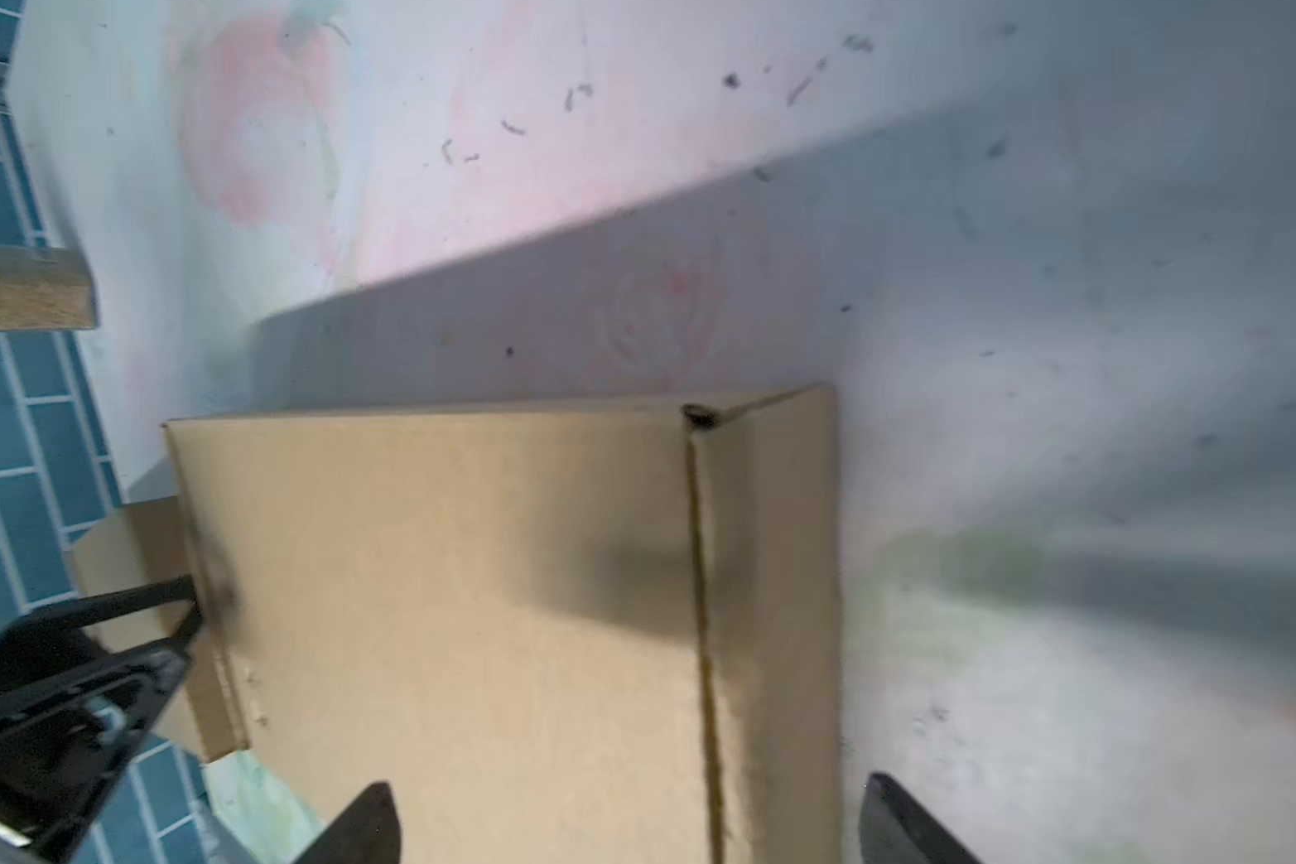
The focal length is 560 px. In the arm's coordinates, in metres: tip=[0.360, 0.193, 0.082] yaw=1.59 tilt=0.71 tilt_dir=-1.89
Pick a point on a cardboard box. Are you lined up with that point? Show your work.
Cardboard box: at (522, 604)
Where the gripper would land, going straight down: (670, 754)
Gap right in the picture: about -0.039 m
Gap up in the picture: about 0.019 m
Picture right, in the arm's axes = (cos(yaw), sin(yaw)) = (cos(1.59), sin(1.59)) = (-0.019, 1.000)
Picture up, in the arm's axes = (-sin(yaw), cos(yaw)) = (-1.000, -0.019)
Move = gap right * picture right + gap up * picture up = -0.039 * (-0.019, 1.000) + 0.019 * (-1.000, -0.019) = (-0.018, -0.039) m
Goal = tip + move = (0.360, 0.193) + (-0.018, -0.039) = (0.342, 0.154) m
Distance to move = sqrt((-0.018)^2 + (-0.039)^2) = 0.043 m
Lined up (within 0.02 m)? 0.043 >= 0.02, so no
